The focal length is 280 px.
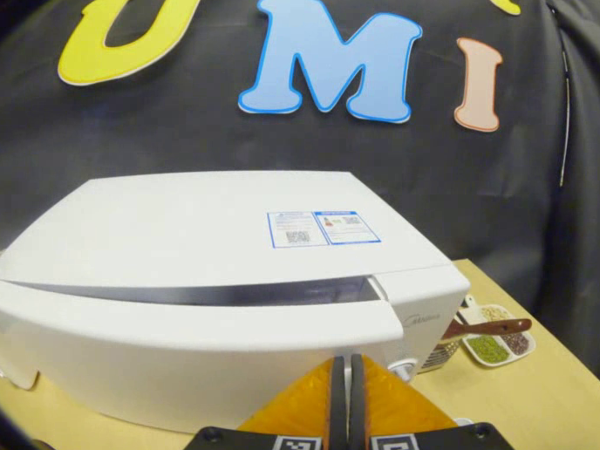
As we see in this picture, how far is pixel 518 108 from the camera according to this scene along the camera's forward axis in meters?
0.547

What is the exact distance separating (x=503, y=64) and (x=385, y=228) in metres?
0.746

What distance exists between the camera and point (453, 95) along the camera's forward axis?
1.735 feet

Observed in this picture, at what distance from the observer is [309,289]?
0.181m

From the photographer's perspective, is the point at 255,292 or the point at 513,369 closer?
the point at 255,292

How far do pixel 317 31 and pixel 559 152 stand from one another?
83.0 centimetres

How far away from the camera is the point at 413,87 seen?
509 mm

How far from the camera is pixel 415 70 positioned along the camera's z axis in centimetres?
49.2

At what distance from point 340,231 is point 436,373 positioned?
0.348 meters

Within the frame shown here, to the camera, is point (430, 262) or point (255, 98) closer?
point (430, 262)

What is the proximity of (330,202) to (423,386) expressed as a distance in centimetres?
35.2

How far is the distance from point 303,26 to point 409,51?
24.2cm

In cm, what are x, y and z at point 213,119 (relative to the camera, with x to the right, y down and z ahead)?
(-16.4, -21.5, 45.9)

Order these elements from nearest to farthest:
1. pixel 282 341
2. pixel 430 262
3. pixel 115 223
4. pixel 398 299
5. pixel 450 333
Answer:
1. pixel 282 341
2. pixel 398 299
3. pixel 430 262
4. pixel 115 223
5. pixel 450 333

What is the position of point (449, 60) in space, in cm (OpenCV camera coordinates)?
(33.5, -46.2, 48.9)

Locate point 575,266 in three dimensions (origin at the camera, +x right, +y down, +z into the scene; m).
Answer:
(0.846, 0.140, 0.539)

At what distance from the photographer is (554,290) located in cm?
61.5

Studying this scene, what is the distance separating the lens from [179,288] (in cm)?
16.1

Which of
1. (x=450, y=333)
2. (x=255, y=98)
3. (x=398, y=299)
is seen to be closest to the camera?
(x=398, y=299)

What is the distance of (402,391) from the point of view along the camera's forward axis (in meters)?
0.091

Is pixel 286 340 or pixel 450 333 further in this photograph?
pixel 450 333

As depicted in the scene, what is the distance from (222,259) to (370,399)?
14.1 cm

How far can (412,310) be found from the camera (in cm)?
17.6
